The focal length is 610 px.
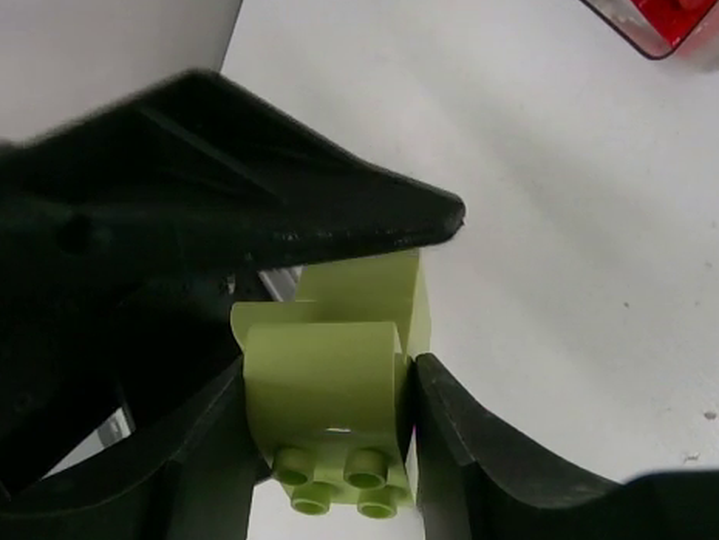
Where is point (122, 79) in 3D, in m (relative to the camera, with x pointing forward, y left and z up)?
(0.685, 0.264, 0.212)

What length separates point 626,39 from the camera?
0.327 metres

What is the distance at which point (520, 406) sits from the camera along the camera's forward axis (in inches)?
15.93

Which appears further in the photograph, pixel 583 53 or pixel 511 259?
pixel 511 259

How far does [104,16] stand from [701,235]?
0.585m

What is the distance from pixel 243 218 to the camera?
12.2cm

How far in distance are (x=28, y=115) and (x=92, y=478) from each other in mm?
682

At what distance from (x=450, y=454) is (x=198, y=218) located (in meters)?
0.066

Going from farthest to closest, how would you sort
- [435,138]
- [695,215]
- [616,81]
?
[435,138], [616,81], [695,215]

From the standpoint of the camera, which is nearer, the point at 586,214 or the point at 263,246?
the point at 263,246

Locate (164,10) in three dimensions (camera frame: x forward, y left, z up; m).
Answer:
(0.655, 0.208, 0.277)

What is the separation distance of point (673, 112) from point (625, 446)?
0.188m

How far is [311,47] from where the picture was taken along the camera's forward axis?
528 millimetres

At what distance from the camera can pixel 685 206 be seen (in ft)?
1.031

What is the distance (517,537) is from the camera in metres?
0.045

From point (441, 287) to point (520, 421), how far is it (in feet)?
0.357

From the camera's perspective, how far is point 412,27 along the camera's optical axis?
0.439 metres

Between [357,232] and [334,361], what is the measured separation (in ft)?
0.091

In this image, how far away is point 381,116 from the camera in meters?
0.474

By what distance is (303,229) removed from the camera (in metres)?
0.124

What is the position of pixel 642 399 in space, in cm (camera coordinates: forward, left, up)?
(34.1, -16.0, -7.3)

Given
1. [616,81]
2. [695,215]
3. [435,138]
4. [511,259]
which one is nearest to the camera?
[695,215]
